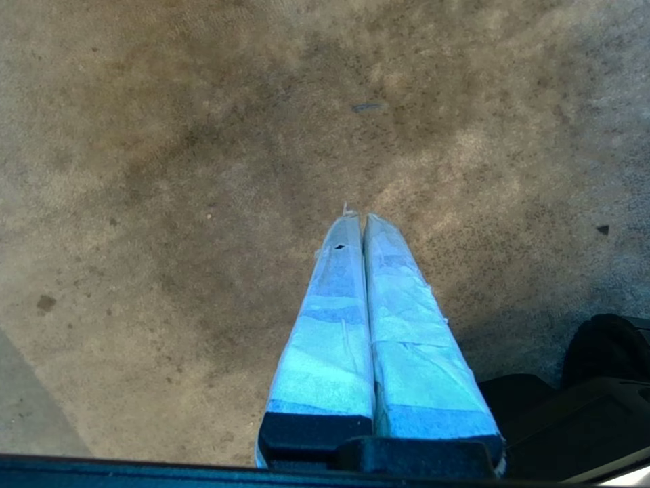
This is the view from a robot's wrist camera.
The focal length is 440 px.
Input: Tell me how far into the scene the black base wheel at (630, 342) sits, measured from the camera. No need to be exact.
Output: about 0.43 m
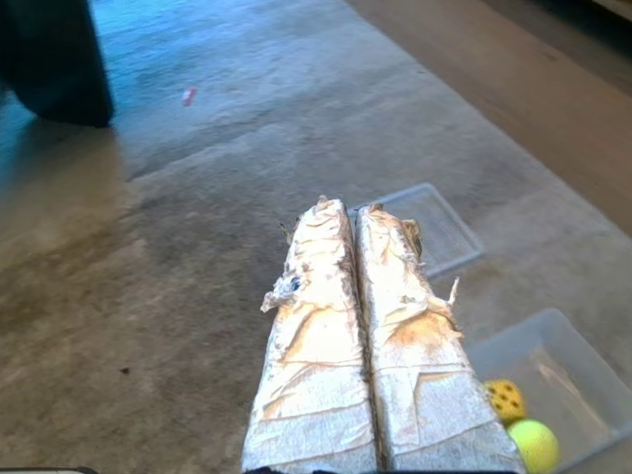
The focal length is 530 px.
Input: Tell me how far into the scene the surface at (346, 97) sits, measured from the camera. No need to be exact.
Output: about 1.19 m
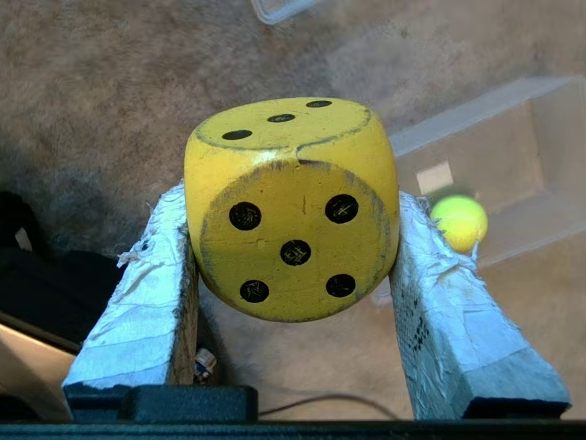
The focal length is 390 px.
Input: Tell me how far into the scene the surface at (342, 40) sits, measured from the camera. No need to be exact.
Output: about 0.43 m
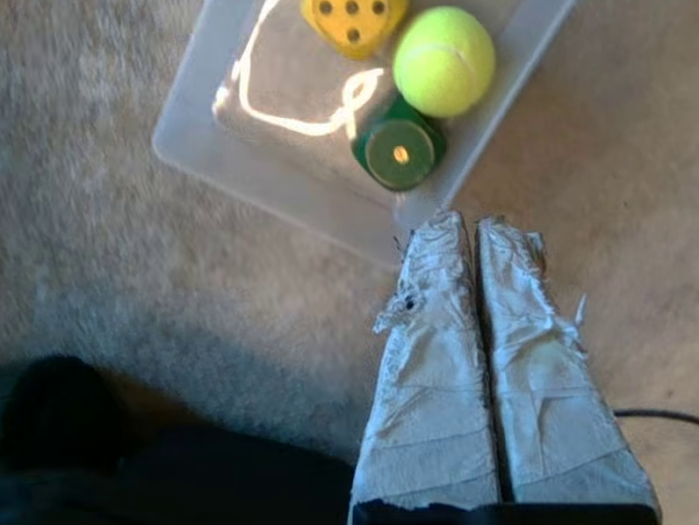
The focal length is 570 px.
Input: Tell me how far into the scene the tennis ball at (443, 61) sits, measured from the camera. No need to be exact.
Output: about 0.34 m
